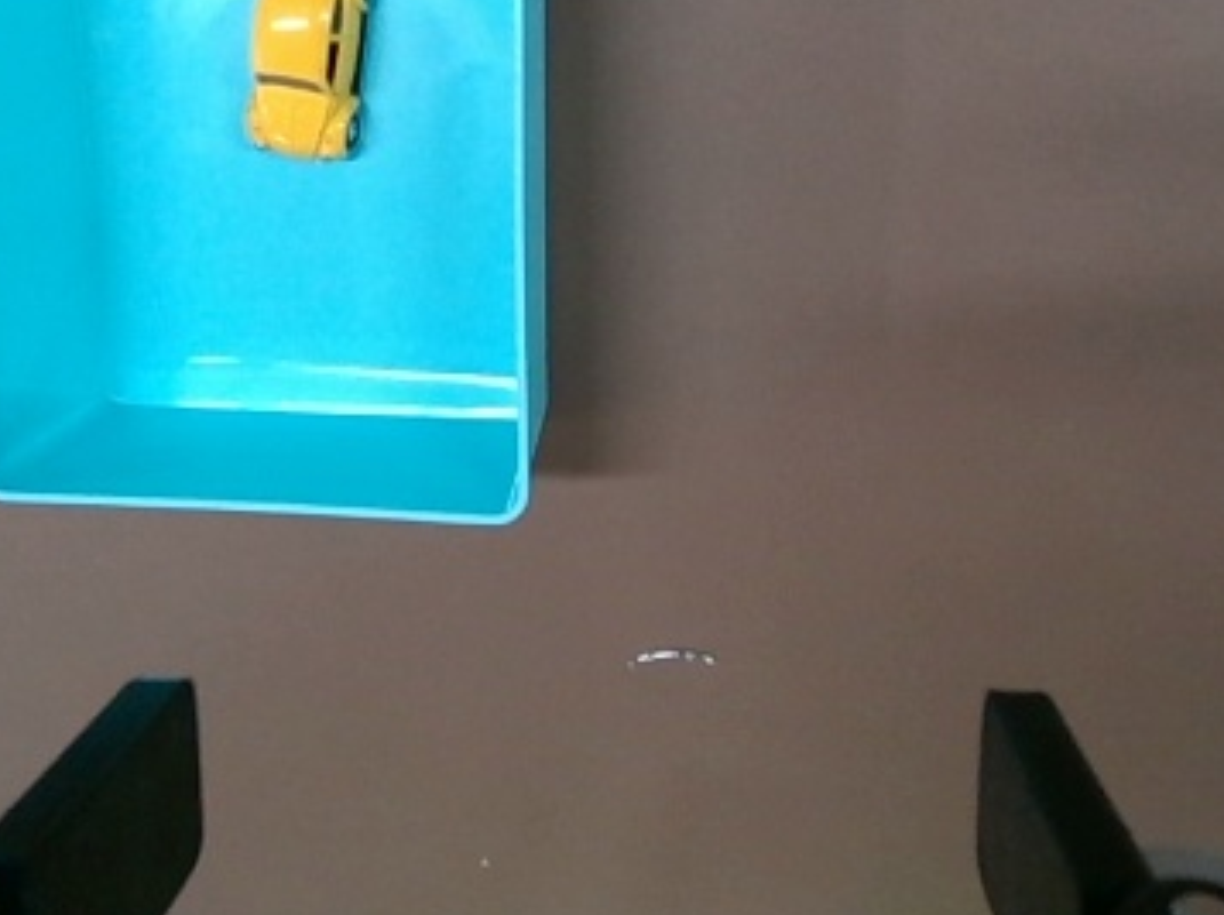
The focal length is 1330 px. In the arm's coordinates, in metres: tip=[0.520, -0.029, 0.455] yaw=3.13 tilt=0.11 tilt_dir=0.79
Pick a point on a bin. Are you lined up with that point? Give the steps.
Bin: pixel (533, 114)
Where the gripper would land: (733, 230)
Offset right in the image ≈ -0.080 m
Offset up in the image ≈ 0.058 m
Image right, in the arm's axes = (cos(yaw), sin(yaw)) = (cos(3.13), sin(3.13)) = (-1.000, 0.012)
Image up, in the arm's axes = (-sin(yaw), cos(yaw)) = (-0.012, -1.000)
Move = offset right · image right + offset up · image up = -0.080 · (-1.000, 0.012) + 0.058 · (-0.012, -1.000) = (0.079, -0.059) m
Goal = tip + move = (0.520, -0.029) + (0.079, -0.059) = (0.599, -0.088) m
Distance to move = √(0.079² + (-0.059)²) = 0.099 m
Lined up (within 0.02 m)? 0.099 ≥ 0.02, so no
